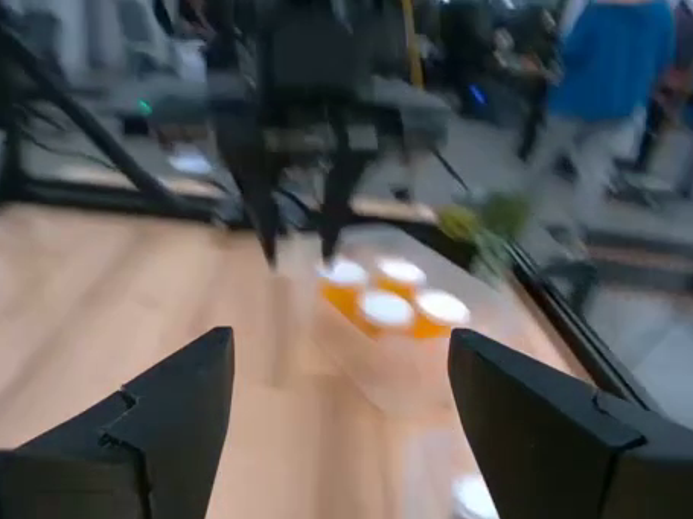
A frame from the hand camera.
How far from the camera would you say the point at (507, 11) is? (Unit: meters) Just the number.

5.088

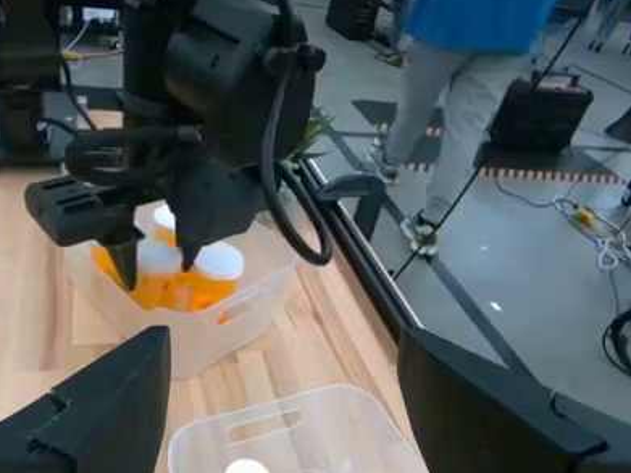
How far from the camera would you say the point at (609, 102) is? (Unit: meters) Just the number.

4.550

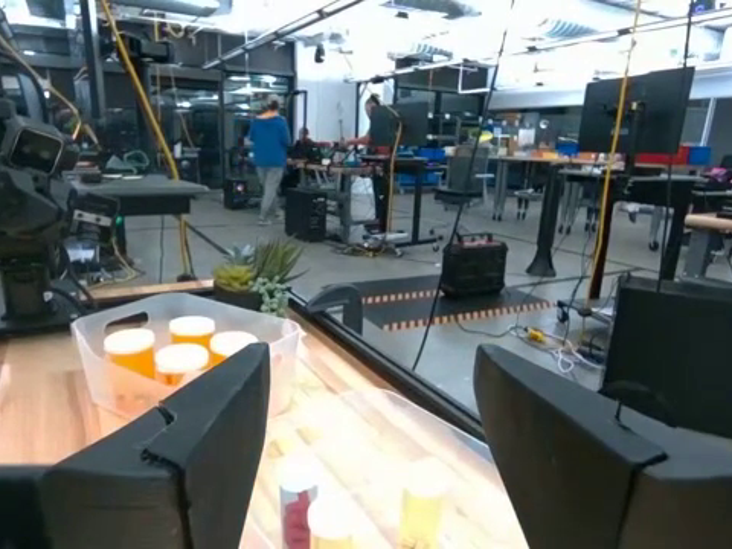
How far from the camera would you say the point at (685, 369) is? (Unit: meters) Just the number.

2.059

